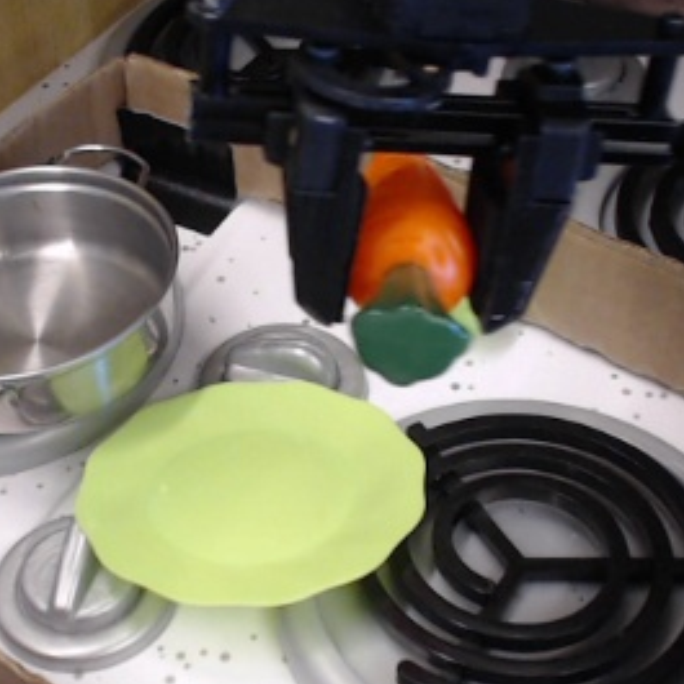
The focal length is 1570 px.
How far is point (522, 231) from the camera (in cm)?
32.6
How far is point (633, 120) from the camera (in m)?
0.325
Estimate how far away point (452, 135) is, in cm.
32.3
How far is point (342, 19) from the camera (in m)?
0.306
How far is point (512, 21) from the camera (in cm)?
30.3
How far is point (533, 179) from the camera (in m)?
0.319
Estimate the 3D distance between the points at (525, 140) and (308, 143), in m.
0.044
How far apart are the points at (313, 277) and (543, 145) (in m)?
0.054
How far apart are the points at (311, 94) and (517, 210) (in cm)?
4.9
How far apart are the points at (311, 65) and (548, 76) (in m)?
0.049
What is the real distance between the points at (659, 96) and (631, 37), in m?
0.016
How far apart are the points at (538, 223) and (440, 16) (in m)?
0.050
